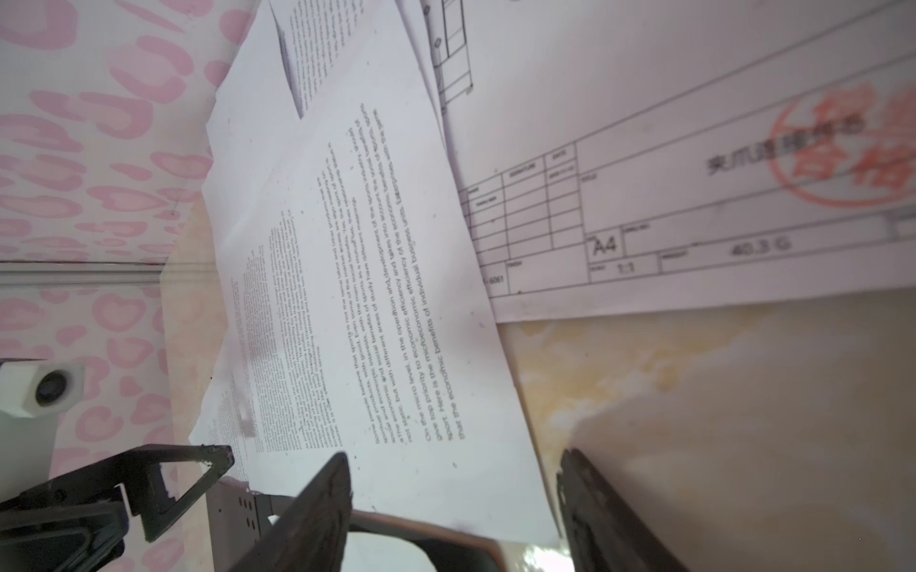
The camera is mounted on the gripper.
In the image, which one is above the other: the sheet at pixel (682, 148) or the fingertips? the sheet at pixel (682, 148)
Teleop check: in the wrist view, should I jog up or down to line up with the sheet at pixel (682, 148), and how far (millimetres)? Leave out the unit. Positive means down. -81
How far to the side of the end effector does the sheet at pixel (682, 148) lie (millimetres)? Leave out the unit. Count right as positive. 54
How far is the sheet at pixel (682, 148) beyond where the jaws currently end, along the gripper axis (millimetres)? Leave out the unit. 18
